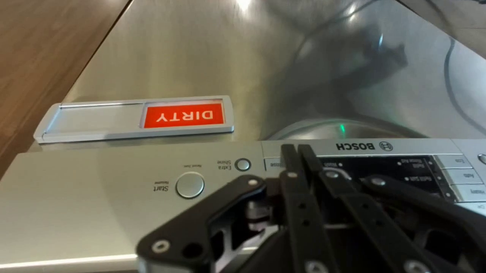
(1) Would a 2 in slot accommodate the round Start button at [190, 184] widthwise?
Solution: Yep
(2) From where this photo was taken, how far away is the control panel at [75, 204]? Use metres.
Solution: Approximately 0.197 m
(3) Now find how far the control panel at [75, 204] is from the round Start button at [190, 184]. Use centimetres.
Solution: Approximately 8.0 cm
